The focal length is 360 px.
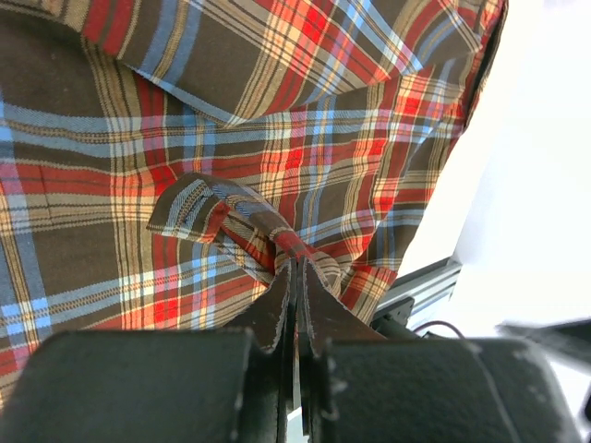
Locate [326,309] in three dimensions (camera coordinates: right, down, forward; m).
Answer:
(0.006, 0.022, 0.092)

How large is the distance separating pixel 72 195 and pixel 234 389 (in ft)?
0.682

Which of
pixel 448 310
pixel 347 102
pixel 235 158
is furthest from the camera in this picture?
pixel 448 310

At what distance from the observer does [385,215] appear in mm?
422

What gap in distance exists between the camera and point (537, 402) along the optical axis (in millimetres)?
29

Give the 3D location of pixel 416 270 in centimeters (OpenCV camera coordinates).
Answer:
(19.1, 8.0, 60.0)

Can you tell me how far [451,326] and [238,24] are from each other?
76.0 cm

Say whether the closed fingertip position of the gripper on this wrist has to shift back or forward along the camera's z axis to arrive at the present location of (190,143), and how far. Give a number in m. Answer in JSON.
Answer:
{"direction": "forward", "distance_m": 0.086}

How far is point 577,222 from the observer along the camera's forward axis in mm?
603

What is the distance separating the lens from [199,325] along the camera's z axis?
30.4 centimetres

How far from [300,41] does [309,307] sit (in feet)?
0.660

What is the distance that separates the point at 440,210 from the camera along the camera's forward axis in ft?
1.887

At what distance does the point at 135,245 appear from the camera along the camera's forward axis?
237mm

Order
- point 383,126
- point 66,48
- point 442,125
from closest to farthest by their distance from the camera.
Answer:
point 66,48 < point 383,126 < point 442,125

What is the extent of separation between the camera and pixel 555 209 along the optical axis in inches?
24.52

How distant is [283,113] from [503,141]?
1.799 ft

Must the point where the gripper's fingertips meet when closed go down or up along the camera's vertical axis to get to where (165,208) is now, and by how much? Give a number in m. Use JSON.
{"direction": "up", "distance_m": 0.026}

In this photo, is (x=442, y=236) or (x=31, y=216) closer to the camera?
(x=31, y=216)

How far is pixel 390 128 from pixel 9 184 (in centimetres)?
32.9

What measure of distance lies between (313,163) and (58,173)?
0.198 metres

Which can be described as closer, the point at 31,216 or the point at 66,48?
the point at 66,48

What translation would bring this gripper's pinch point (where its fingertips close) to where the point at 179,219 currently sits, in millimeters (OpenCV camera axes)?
(-63, -20, 42)

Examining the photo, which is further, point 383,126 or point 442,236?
point 442,236

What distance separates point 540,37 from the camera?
0.595m

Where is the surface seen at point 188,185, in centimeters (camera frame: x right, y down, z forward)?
(-6.1, -2.1, 19.8)

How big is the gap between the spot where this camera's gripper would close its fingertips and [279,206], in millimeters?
172

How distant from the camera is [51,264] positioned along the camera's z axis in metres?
0.206
